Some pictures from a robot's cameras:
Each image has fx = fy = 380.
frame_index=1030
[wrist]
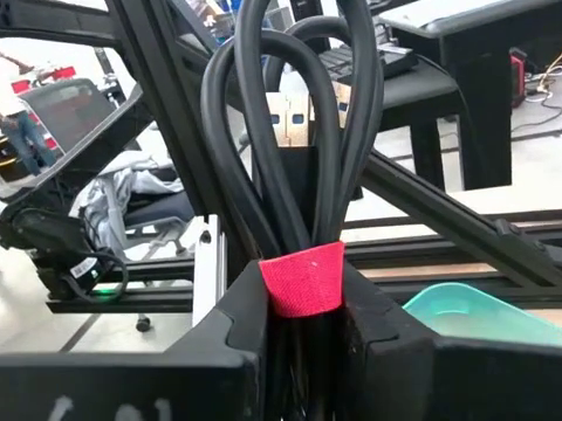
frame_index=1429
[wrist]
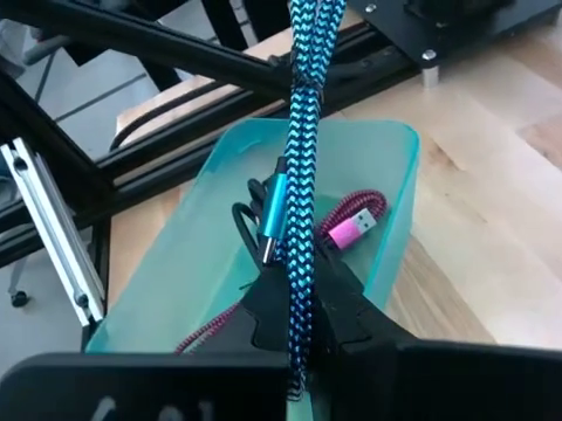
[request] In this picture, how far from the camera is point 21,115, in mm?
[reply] 261 mm
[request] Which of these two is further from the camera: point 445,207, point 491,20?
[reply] Point 491,20
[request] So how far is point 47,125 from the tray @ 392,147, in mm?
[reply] 255 mm
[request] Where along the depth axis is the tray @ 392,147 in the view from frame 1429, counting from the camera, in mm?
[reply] 223 mm
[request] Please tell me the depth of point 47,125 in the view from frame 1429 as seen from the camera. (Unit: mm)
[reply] 279 mm
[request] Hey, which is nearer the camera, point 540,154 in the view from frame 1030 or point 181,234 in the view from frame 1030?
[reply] Point 181,234 in the view from frame 1030
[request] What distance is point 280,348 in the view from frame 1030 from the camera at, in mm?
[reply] 83 mm
